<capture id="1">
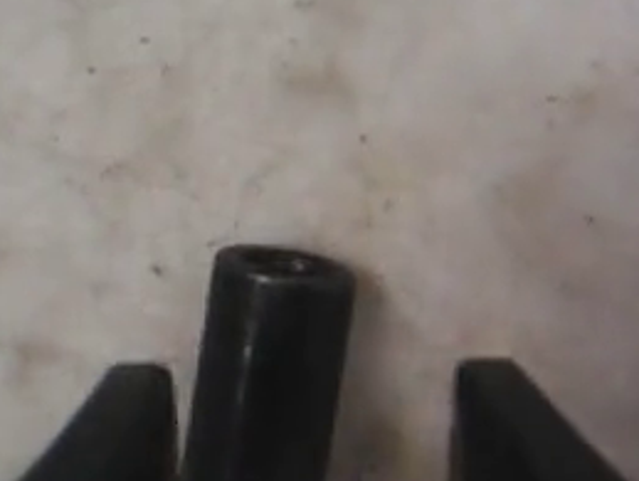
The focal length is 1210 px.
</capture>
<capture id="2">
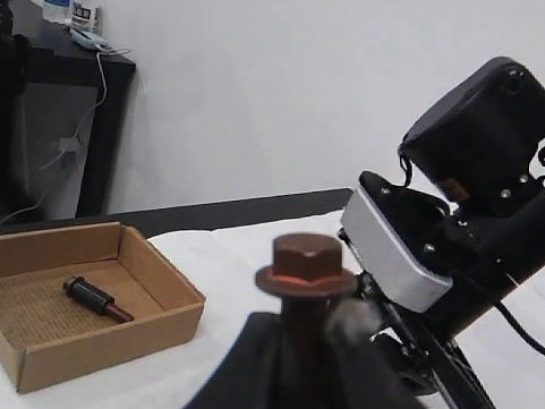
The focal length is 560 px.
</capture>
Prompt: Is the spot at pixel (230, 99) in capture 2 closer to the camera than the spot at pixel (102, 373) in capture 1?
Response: nope

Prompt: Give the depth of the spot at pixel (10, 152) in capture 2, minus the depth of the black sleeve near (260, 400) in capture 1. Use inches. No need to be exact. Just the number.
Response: 71

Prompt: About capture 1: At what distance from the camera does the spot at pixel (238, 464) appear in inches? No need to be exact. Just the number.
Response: 6

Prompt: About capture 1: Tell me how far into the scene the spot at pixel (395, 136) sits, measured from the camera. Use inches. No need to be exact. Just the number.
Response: 6

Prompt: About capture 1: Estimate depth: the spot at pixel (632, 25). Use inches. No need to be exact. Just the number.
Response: 6

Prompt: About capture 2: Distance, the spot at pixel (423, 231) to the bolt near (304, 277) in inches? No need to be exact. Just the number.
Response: 8

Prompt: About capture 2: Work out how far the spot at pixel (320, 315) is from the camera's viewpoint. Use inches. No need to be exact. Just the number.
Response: 4

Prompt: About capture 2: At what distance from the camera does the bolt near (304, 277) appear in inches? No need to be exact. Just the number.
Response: 4

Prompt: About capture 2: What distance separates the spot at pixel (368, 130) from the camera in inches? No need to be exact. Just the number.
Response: 37

